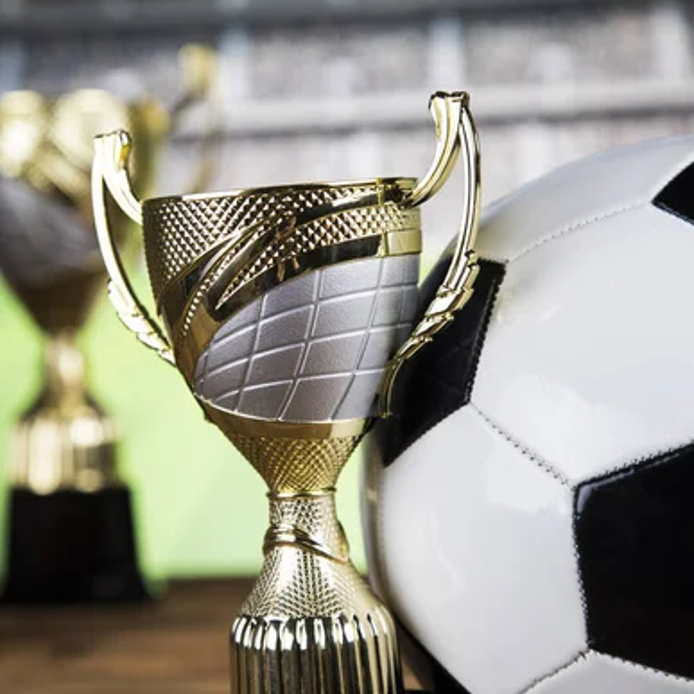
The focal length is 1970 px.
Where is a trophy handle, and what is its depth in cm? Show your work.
Location: (468, 228)
Endpoints: (386, 415), (468, 99)
Apparent size = √((468 − 386)² + (415 − 99)²) = 326 px
Actual size ≈ 9.5 cm
Depth = focal length × actual size / apparent size = 1970 × 9.5 / 326 = 57.4 cm
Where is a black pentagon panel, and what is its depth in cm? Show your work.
Location: (440, 364)
Endpoints: (388, 465), (490, 262)
Apparent size = √((490 − 388)² + (465 − 262)²) = 227 px
Actual size ≈ 6.9 cm
Depth = focal length × actual size / apparent size = 1970 × 6.9 / 227 = 59.9 cm
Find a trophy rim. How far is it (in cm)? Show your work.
Location: (289, 187)
Endpoints: (142, 201), (415, 180)
Apparent size = √((415 − 142)² + (201 − 180)²) = 274 px
Actual size ≈ 8.1 cm
Depth = focal length × actual size / apparent size = 1970 × 8.1 / 274 = 58.2 cm
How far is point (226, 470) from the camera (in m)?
1.269
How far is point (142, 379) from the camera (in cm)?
127.4
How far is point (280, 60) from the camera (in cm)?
128.2
